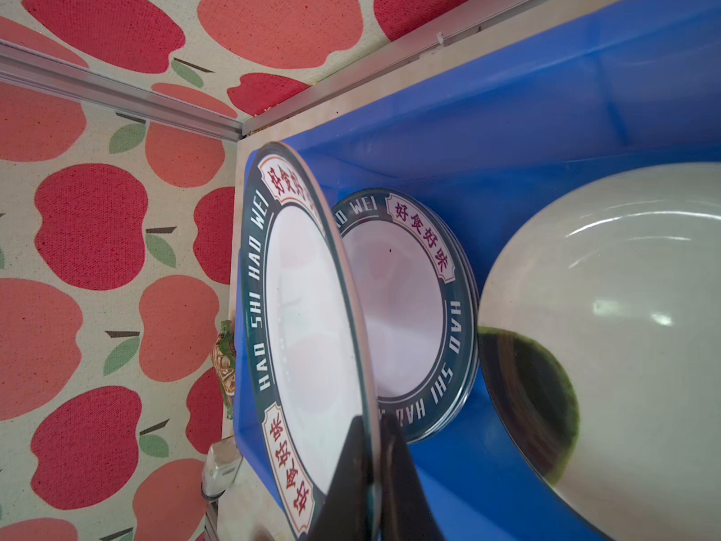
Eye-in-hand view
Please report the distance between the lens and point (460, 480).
Point (460, 480) sits about 8.5 in away.
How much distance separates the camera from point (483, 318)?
Estimated at 6.6 in.
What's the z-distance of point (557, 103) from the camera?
Somewhere near 4.3 in.
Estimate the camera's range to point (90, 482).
Its depth is about 21.1 in.
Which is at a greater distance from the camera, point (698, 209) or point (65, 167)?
Point (65, 167) is farther.
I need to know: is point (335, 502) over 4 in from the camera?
No.
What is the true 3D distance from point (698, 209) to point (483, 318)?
Best guess: 3.8 in.
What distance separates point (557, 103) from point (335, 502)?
It comes to 5.4 in.
